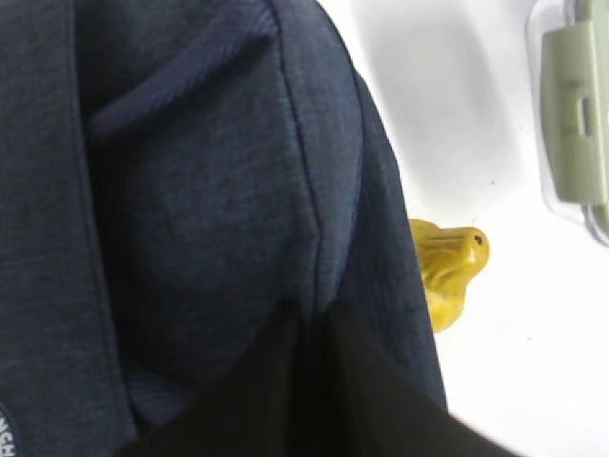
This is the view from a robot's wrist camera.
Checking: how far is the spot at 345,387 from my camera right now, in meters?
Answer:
0.079 metres
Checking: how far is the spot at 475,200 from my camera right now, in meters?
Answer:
0.404 metres
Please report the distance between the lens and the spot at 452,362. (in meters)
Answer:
0.364 metres
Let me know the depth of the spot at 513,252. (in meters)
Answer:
0.402 metres
